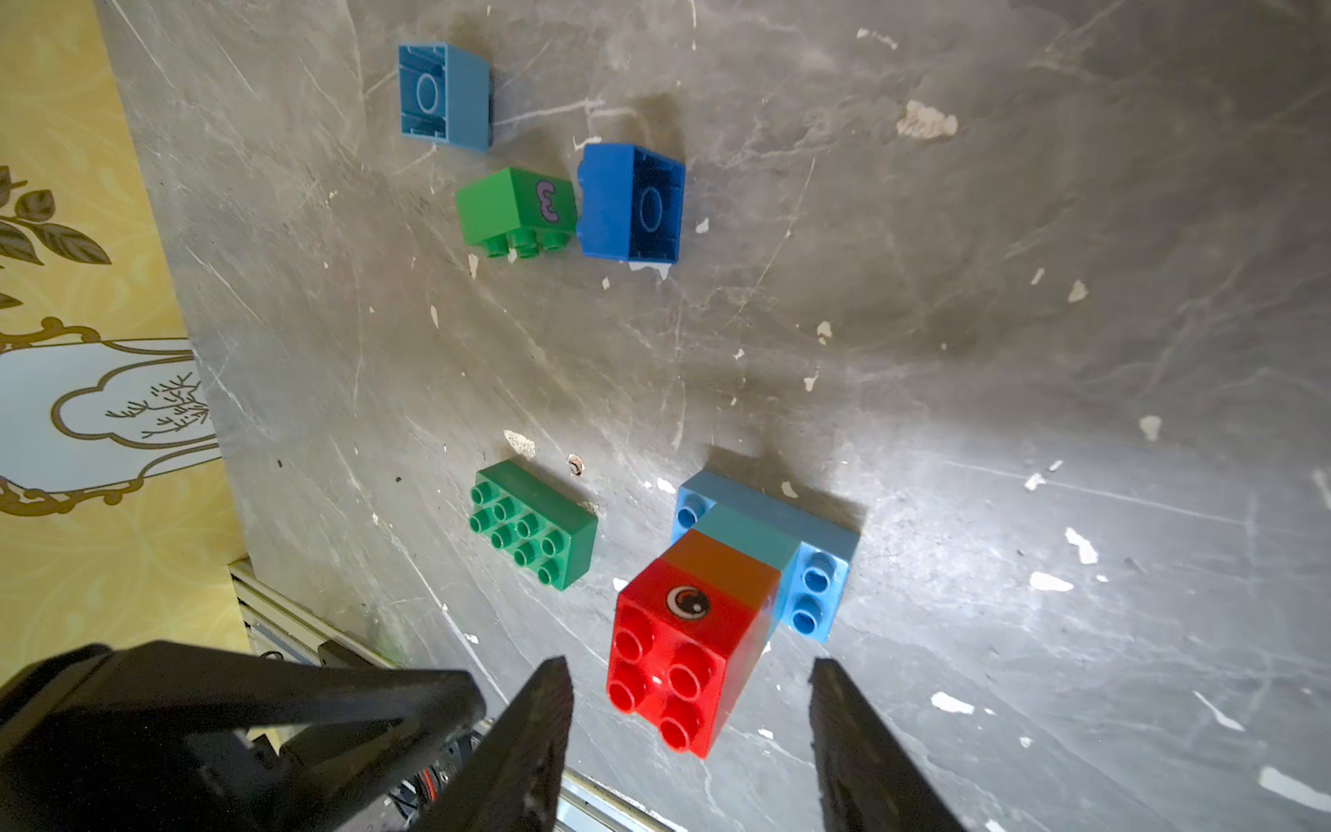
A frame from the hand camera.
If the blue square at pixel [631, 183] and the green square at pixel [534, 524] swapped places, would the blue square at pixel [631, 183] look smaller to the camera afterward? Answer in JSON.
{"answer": "yes"}
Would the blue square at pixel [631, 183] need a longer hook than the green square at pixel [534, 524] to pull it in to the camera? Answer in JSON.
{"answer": "no"}
